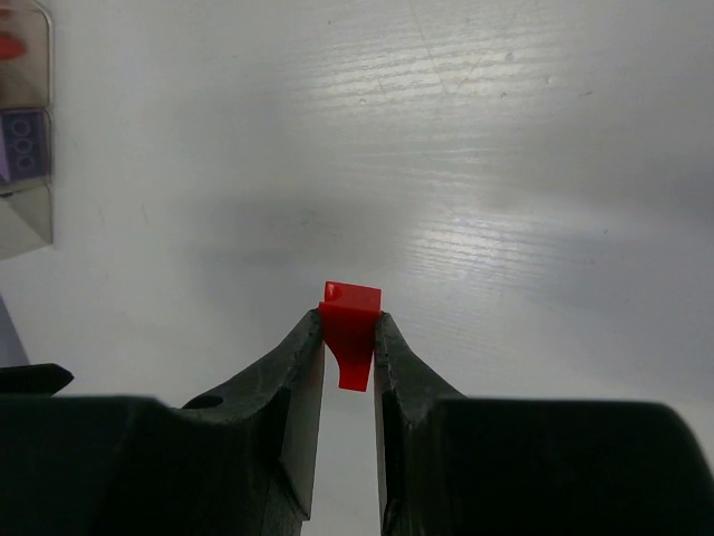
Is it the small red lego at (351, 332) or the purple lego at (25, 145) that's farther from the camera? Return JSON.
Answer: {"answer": "purple lego"}
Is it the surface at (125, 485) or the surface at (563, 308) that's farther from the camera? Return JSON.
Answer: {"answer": "surface at (563, 308)"}
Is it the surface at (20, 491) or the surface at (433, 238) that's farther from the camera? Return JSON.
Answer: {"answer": "surface at (433, 238)"}
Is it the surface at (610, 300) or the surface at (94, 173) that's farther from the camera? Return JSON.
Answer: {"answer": "surface at (94, 173)"}
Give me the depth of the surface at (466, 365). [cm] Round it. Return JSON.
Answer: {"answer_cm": 24}
